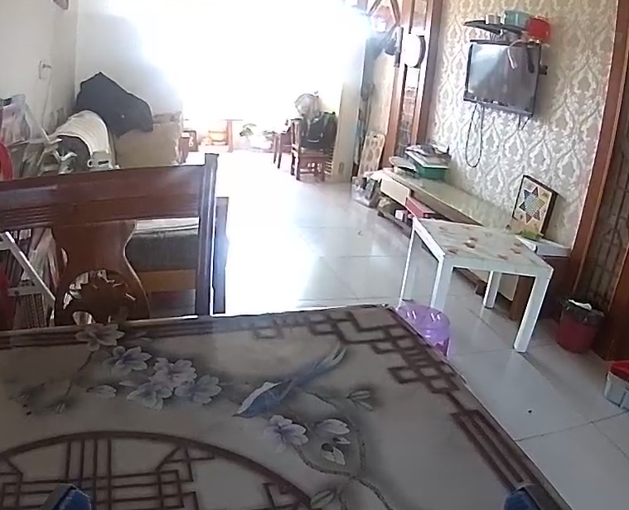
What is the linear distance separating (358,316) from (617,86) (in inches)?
90.04

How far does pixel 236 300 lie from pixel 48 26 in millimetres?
1782

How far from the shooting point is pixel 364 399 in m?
0.579

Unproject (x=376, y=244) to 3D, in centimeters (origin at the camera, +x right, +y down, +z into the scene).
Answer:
(42.5, -7.6, 349.7)

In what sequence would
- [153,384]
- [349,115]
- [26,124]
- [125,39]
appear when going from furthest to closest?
[349,115] > [125,39] > [26,124] > [153,384]

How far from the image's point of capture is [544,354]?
7.508ft

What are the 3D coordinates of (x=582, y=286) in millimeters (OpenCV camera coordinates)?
(1454, 115, 2507)

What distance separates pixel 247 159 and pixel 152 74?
7.153ft

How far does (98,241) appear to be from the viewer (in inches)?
30.79

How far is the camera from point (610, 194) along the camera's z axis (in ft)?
7.623

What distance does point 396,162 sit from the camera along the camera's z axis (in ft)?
13.586

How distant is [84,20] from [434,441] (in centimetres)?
368.8

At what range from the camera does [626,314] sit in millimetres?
2182

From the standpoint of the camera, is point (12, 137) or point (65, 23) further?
point (65, 23)

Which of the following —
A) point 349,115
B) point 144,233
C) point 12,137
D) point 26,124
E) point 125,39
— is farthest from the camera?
point 349,115

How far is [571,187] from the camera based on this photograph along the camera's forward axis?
2646 mm

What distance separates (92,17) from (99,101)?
2.252 feet

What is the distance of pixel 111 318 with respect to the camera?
79.5 cm

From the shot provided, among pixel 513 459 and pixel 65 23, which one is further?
pixel 65 23

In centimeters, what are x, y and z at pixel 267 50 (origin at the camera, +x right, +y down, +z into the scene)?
(-47.3, -219.3, 509.1)

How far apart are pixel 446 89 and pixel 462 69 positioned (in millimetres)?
244

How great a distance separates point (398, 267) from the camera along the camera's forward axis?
10.292 feet

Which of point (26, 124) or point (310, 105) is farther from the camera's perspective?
point (310, 105)
